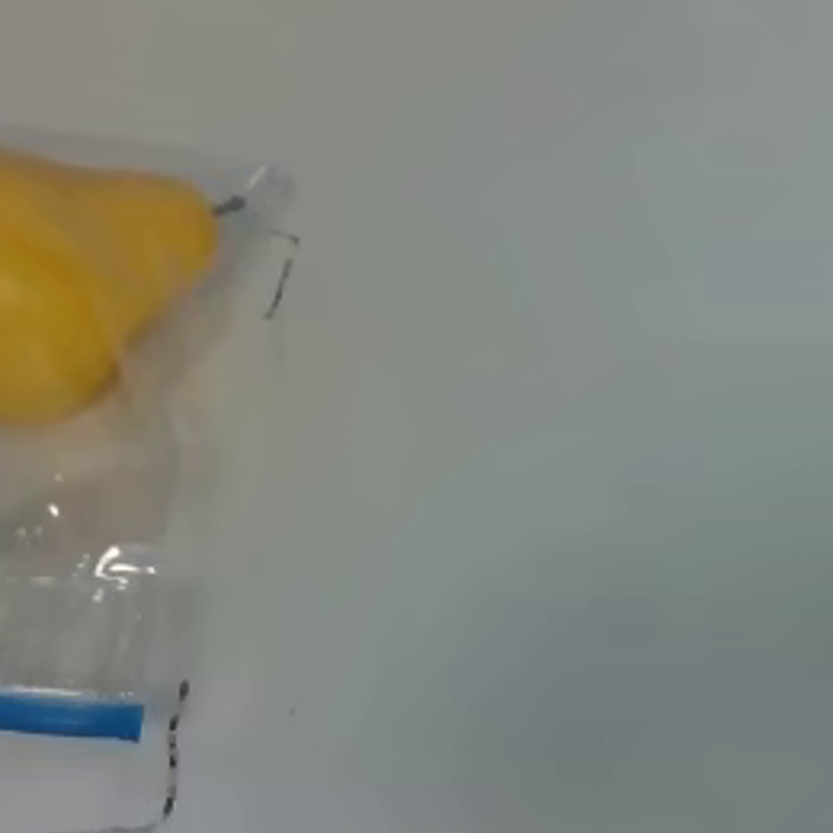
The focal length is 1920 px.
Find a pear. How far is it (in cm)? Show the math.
Location: (17, 267)
Opposite edges: (11, 420), (53, 160)
Apparent span = sqrt((53 - 11)**2 + (420 - 160)**2) = 263 px
True span ~ 7.1 cm
Depth = focal length * true span / apparent span = 1920 * 7.1 / 263 = 51.8 cm
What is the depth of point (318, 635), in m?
0.49
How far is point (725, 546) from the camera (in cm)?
50.4
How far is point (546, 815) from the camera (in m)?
0.45
